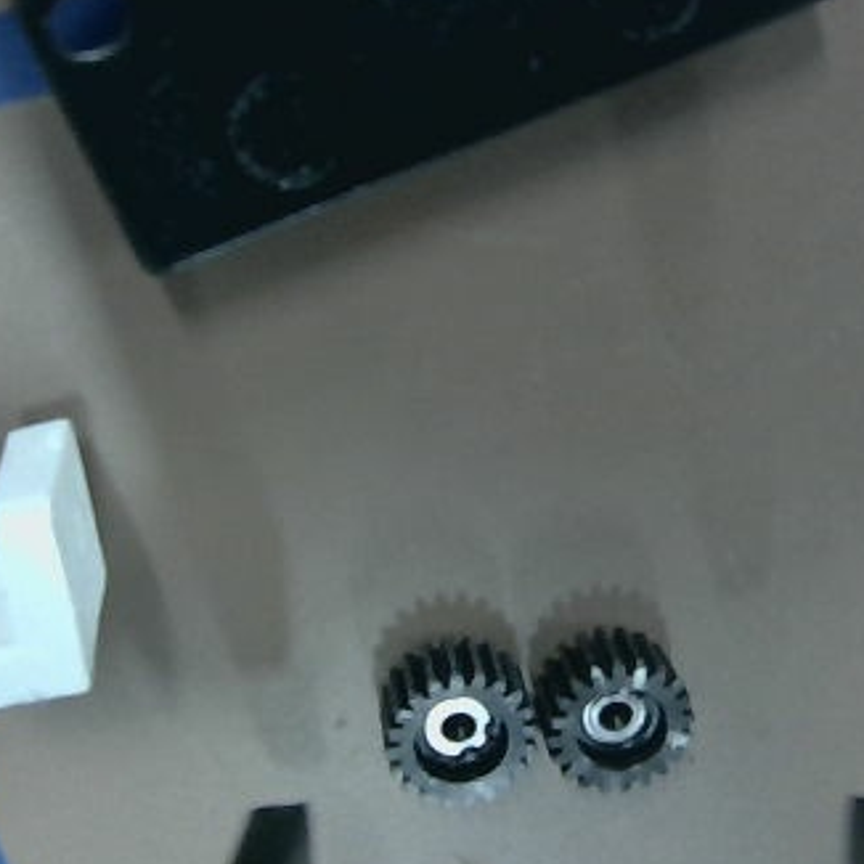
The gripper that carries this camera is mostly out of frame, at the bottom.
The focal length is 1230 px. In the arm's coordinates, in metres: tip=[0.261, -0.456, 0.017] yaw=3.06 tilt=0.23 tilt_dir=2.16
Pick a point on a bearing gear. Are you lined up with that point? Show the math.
Bearing gear: pixel (613, 695)
Going straight down, the gripper lands at: (548, 772)
Gap right in the picture ≈ 0.010 m
Gap up in the picture ≈ 0.012 m
Picture right, in the arm's axes = (cos(yaw), sin(yaw)) = (cos(3.06), sin(3.06)) = (-0.997, 0.082)
Picture up, in the arm's axes = (-sin(yaw), cos(yaw)) = (-0.082, -0.997)
Move = gap right * picture right + gap up * picture up = 0.010 * (-0.997, 0.082) + 0.012 * (-0.082, -0.997) = (-0.011, -0.011) m
New position = tip + move = (0.261, -0.456) + (-0.011, -0.011) = (0.250, -0.467) m
Length of the move = sqrt((-0.011)^2 + (-0.011)^2) = 0.016 m
Lined up (within 0.02 m)? 0.016 < 0.02, so yes
